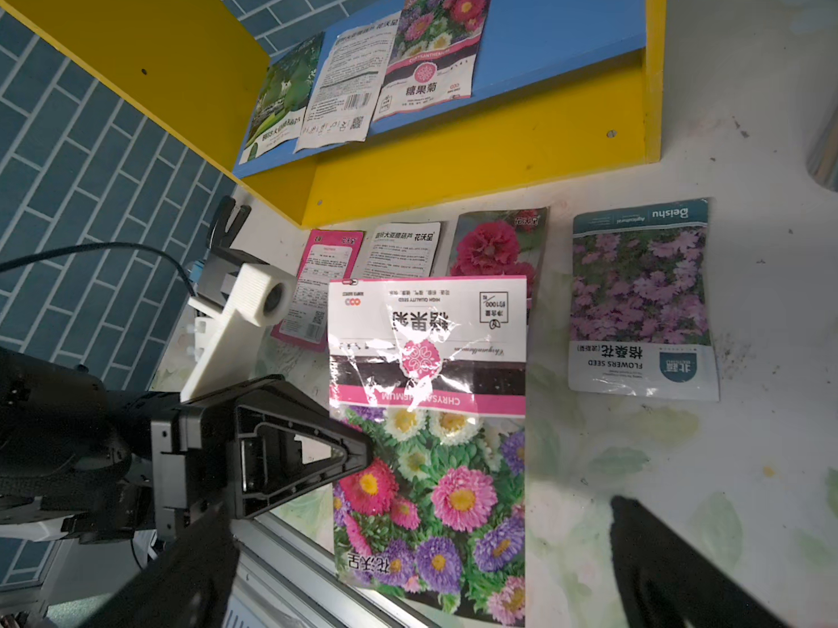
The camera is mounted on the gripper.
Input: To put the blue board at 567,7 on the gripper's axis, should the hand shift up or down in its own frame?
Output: up
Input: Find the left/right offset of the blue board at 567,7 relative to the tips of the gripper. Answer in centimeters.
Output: right: 12.8 cm
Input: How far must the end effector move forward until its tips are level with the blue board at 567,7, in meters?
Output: around 0.329 m
